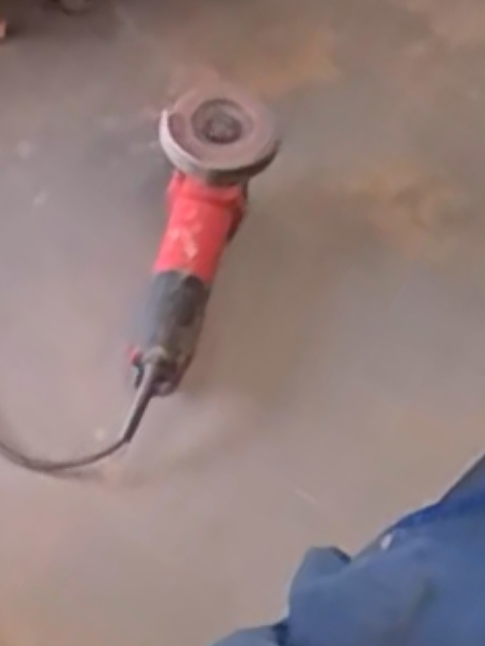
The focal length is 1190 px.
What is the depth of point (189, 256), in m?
1.036
